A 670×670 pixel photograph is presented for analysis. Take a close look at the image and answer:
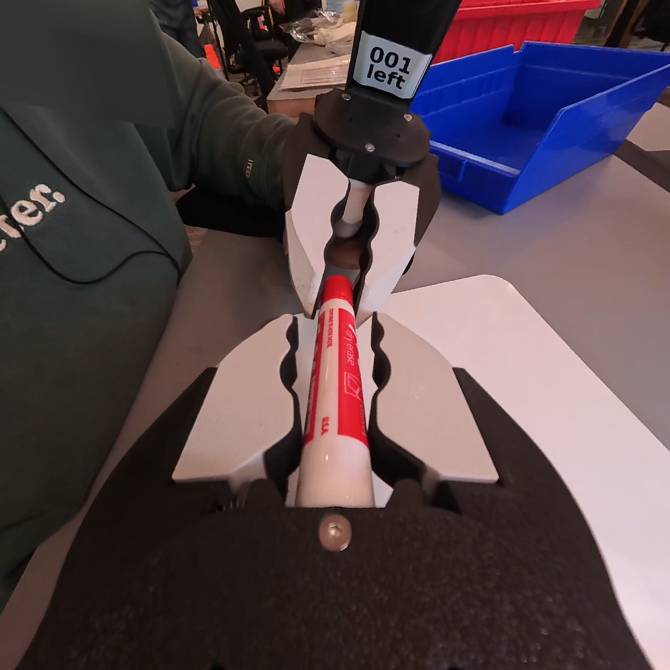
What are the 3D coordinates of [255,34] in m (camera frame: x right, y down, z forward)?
(-0.778, -2.938, 2.744)

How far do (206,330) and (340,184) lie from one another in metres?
0.16

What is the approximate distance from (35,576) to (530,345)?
0.33 meters

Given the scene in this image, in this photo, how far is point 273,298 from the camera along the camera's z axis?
26.3cm

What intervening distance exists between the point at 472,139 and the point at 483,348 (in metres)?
0.43

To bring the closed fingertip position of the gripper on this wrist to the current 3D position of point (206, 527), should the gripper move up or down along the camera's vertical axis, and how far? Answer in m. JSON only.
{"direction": "down", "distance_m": 0.043}

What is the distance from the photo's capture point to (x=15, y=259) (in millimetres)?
152

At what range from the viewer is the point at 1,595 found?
0.470 feet

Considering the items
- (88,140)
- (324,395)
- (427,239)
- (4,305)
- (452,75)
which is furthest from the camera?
(452,75)

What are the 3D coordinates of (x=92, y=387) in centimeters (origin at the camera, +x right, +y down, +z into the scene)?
(-15.6, 3.4, 18.1)

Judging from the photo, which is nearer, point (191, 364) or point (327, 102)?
point (327, 102)

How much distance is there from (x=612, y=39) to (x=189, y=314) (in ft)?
11.94

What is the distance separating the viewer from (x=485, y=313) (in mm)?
236

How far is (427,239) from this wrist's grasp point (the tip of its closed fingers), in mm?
215

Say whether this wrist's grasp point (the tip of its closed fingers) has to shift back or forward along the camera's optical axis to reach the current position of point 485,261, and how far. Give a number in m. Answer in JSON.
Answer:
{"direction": "forward", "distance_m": 0.134}

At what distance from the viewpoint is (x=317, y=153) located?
16.0cm

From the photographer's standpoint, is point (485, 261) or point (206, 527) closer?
point (206, 527)

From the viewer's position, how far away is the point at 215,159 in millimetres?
316

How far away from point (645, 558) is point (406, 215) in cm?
20.7

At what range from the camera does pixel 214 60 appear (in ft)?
6.94

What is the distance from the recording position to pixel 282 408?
7.9cm

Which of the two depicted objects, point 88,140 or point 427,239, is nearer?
point 88,140

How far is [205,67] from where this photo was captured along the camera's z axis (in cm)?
29.9

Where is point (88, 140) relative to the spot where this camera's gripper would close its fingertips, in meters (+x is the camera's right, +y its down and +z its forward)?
(-0.175, -0.130, 0.056)

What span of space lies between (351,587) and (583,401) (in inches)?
8.45

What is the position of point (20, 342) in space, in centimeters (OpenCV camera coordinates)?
(-16.7, 0.4, 14.9)

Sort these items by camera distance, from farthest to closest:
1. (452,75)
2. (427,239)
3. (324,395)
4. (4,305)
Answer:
(452,75) > (427,239) > (4,305) > (324,395)
